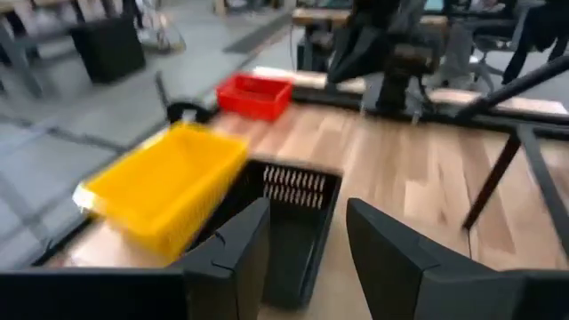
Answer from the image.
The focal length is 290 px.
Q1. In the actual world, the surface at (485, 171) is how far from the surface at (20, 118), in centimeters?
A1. 307.1 cm

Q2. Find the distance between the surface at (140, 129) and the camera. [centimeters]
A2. 211.7 cm

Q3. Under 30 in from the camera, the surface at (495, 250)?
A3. Yes

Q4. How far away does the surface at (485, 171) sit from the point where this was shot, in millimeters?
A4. 468 mm

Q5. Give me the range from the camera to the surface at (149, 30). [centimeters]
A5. 343.6 cm

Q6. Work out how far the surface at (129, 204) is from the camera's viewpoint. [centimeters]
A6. 33.4 cm

